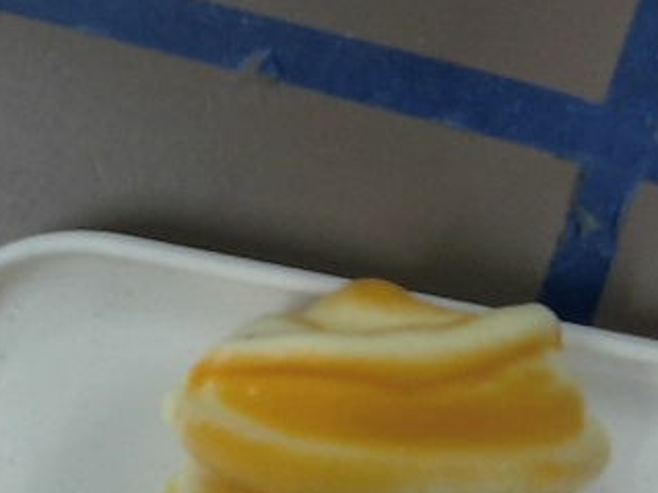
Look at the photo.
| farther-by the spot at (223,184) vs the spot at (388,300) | 0.025 metres |
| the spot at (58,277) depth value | 0.166 metres |
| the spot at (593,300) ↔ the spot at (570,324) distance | 0.007 metres |
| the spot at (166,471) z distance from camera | 0.173 metres |
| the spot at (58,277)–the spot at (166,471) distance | 0.041 metres |
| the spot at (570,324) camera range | 0.165 metres |
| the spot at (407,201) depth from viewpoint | 0.165 metres |
